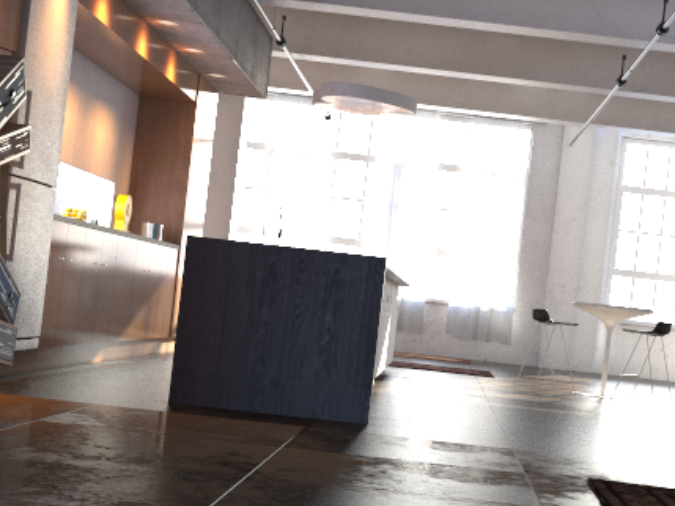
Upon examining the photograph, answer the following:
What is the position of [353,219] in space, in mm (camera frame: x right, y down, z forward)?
(255, -524, 21898)

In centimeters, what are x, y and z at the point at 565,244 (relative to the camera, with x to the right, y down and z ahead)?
(353, -14, 2138)

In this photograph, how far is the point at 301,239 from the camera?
71.5ft

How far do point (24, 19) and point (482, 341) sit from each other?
14128 millimetres

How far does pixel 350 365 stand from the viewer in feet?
26.1

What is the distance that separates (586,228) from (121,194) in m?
9.97

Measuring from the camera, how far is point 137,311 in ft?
39.7

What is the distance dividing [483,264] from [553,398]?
346 inches

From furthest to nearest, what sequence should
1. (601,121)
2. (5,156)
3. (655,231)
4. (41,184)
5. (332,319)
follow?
(655,231)
(601,121)
(41,184)
(332,319)
(5,156)

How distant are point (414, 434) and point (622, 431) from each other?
243 cm

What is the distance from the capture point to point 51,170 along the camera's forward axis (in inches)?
352

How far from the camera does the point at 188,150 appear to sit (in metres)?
13.7

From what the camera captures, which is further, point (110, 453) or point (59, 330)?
point (59, 330)

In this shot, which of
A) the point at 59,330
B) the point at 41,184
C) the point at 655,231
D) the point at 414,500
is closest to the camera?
the point at 414,500

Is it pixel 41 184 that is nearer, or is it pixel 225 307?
pixel 225 307

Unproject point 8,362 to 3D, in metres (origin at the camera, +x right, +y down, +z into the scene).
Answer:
(-1.04, 0.35, 4.57)

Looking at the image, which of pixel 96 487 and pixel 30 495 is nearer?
pixel 30 495

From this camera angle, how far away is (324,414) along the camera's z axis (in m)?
7.96

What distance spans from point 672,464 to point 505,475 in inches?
67.4

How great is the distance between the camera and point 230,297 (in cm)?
804

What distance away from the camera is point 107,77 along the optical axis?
1249cm

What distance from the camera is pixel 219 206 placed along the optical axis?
62.6 feet

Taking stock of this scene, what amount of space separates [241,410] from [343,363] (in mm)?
638
